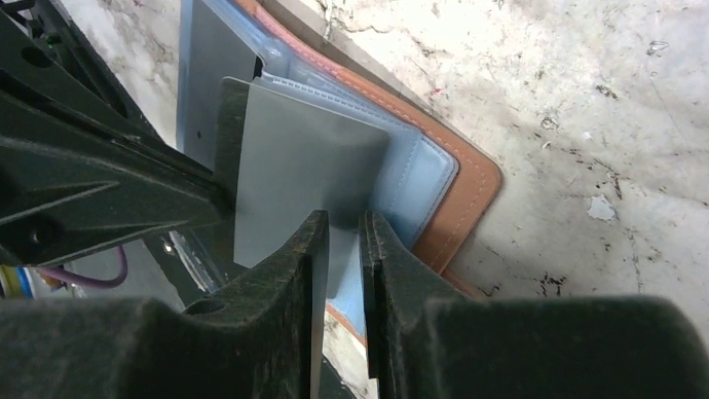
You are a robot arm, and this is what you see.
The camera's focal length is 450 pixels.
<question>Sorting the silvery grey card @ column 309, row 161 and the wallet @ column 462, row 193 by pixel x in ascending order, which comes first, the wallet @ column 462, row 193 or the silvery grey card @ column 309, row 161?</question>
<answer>the silvery grey card</answer>
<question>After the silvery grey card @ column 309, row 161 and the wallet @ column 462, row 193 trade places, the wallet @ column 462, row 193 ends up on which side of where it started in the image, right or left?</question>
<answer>left</answer>
